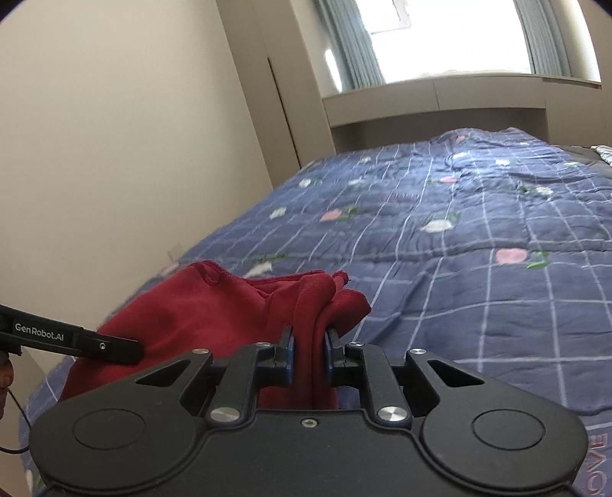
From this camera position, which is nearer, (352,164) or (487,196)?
(487,196)

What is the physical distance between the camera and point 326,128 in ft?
5.531

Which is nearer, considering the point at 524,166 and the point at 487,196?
the point at 487,196

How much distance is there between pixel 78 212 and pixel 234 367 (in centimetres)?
131.6

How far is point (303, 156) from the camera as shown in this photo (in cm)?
185.9

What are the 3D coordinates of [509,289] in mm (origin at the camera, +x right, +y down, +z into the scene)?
(201, 27, 237)

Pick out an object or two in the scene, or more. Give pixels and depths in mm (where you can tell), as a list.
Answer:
- blue checked quilt [458, 237]: 361 mm
- window ledge [436, 95]
- beige wall [114, 152]: 1042 mm

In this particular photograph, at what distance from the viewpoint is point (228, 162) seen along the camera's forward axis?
5.536ft

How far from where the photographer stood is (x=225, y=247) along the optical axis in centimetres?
57.2

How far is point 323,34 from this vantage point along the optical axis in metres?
1.638

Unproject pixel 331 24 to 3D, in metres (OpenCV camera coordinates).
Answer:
(0.160, -1.808, 1.594)

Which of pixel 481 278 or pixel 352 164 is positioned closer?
pixel 481 278

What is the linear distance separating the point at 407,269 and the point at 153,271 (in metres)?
1.288

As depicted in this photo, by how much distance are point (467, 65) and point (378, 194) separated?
1.778 m

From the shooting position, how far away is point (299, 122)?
1.733 metres

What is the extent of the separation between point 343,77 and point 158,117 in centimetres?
136.5

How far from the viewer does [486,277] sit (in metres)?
0.267

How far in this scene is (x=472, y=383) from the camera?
0.068 metres
